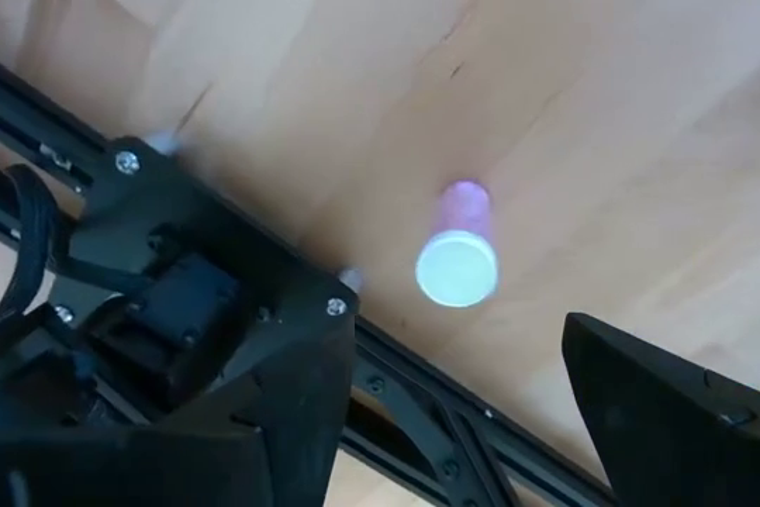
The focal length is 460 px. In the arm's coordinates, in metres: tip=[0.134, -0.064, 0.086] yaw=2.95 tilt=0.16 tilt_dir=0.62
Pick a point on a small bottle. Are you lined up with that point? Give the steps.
Small bottle: at (456, 268)
Spot straight below the gripper: (461, 251)
Error right in the image ~ -0.001 m
Error up in the image ~ -0.006 m
Image right, in the arm's axes = (cos(yaw), sin(yaw)) = (cos(2.95), sin(2.95)) = (-0.982, 0.190)
Image up, in the arm's axes = (-sin(yaw), cos(yaw)) = (-0.190, -0.982)
Move = error right * image right + error up * image up = -0.001 * (-0.982, 0.190) + (-0.006) * (-0.190, -0.982) = (0.002, 0.006) m
New position = tip + move = (0.134, -0.064) + (0.002, 0.006) = (0.136, -0.058) m
Distance to move = sqrt(0.002**2 + 0.006**2) = 0.006 m
Lined up (within 0.02 m)? 0.006 < 0.02, so yes
